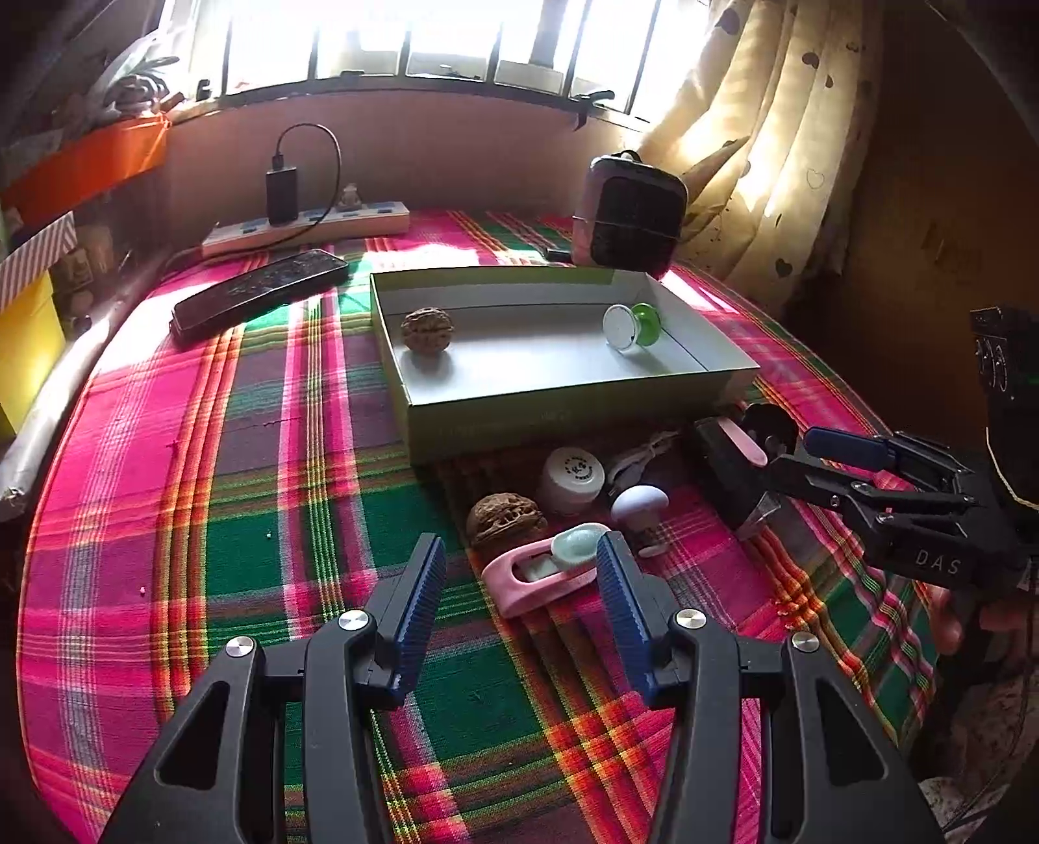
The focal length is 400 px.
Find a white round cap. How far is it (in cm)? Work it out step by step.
Pixel: (572, 473)
Edge pixels: (561, 514), (581, 448)
Size in pixels = sqrt((581 - 561)^2 + (514 - 448)^2) = 69 px
Physical size: about 3.1 cm
Distance = focal length * physical size / size in pixels = 400 * 3.1 / 69 = 18.0 cm
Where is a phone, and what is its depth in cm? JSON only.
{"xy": [259, 291], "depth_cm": 25.6}
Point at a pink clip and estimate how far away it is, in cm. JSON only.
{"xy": [538, 568], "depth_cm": 13.7}
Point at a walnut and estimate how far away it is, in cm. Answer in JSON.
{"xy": [426, 330], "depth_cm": 22.6}
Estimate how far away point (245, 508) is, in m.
0.146
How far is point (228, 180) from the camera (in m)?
0.372
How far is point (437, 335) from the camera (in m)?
0.230
